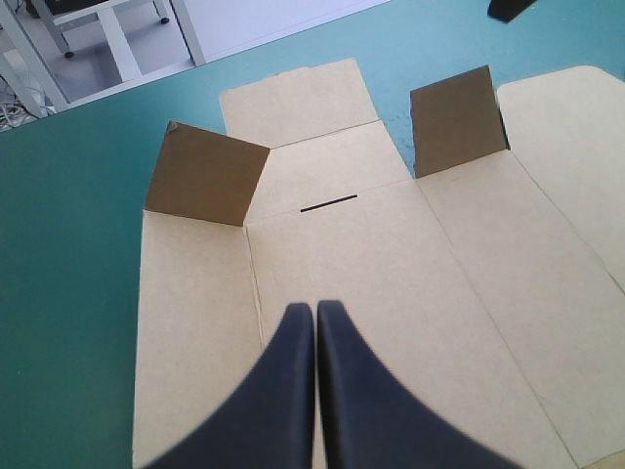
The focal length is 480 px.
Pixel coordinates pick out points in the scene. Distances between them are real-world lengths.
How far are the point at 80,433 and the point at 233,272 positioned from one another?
0.166 metres

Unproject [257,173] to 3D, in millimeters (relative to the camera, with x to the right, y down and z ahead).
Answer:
(-48, -34, 448)

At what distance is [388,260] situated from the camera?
0.422m

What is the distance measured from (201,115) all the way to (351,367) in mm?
567

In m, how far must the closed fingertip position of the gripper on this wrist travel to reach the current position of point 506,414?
0.266

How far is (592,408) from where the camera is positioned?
32.2cm

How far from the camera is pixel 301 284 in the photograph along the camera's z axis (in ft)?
1.372

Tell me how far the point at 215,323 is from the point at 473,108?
31.6 centimetres

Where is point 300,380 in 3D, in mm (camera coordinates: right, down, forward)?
(-1, 29, 82)

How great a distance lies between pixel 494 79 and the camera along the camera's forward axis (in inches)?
22.58

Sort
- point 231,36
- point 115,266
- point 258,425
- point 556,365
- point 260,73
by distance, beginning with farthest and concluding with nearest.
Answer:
point 231,36, point 260,73, point 115,266, point 556,365, point 258,425

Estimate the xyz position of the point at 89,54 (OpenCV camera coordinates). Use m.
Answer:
(-0.939, -0.670, 2.090)

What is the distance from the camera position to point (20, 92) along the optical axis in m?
1.696

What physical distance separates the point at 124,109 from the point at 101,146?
7.3cm

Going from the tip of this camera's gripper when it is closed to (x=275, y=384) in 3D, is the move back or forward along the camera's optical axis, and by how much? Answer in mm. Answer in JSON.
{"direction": "back", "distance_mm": 40}

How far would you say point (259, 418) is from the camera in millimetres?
70

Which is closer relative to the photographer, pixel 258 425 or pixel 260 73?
pixel 258 425

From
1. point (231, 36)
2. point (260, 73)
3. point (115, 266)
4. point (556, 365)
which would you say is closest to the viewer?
point (556, 365)

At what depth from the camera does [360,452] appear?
0.060m

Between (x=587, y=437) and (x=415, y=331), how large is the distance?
0.125 m

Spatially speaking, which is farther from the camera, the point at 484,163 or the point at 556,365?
the point at 484,163

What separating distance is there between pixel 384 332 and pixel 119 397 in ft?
0.689

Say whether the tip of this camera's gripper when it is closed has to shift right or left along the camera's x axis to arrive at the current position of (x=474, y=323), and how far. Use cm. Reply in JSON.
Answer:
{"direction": "right", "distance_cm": 12.5}

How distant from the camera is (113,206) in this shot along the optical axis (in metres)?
0.528

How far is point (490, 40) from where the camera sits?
63.0 cm

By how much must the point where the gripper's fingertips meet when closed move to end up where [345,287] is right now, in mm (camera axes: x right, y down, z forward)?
(29, 34, 289)

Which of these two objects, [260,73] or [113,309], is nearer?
[113,309]
